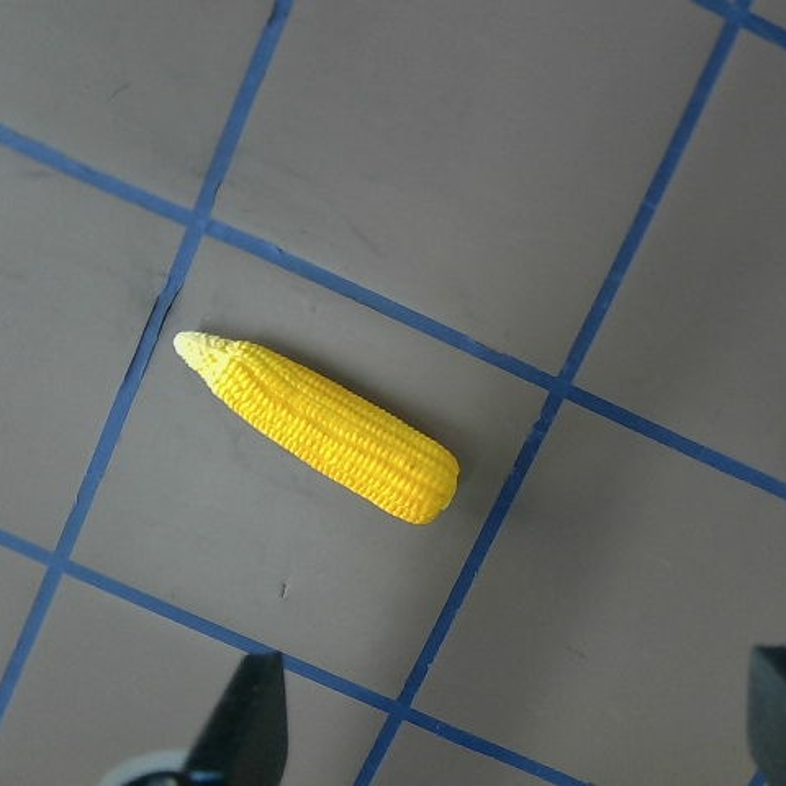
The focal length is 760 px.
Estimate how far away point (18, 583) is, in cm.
48.7
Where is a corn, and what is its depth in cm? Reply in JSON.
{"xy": [346, 438], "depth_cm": 42.7}
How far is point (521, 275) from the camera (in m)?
0.457
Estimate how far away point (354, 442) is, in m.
0.427
